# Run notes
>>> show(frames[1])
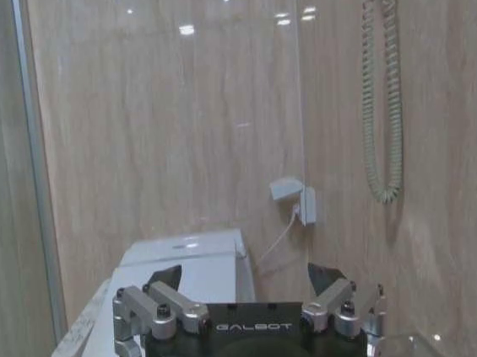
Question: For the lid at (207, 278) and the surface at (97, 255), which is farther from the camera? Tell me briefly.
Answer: The surface at (97, 255) sits farther back.

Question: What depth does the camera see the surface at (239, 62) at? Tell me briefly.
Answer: Roughly 106cm.

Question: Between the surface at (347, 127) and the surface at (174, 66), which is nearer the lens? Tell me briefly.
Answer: The surface at (347, 127), it seems.

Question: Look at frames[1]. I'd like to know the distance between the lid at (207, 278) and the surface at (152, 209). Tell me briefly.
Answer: Around 45cm.

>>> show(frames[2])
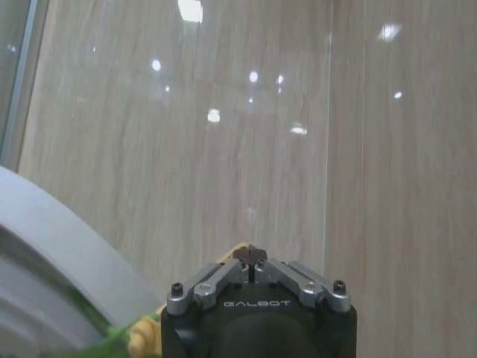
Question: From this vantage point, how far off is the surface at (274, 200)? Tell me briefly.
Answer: Maybe 77cm.

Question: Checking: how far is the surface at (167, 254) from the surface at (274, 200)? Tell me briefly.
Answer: About 36cm apart.

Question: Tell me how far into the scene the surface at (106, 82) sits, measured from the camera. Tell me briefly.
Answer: I'd say 82cm.

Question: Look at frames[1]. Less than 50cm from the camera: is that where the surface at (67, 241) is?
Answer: No

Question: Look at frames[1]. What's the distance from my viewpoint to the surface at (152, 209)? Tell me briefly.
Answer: Somewhere near 111cm.

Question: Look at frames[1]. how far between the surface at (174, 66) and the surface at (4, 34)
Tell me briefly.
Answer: Somewhere around 61cm.

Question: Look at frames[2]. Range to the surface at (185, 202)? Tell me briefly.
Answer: Its depth is about 78cm.

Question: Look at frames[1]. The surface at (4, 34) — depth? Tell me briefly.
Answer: I'd estimate 99cm.

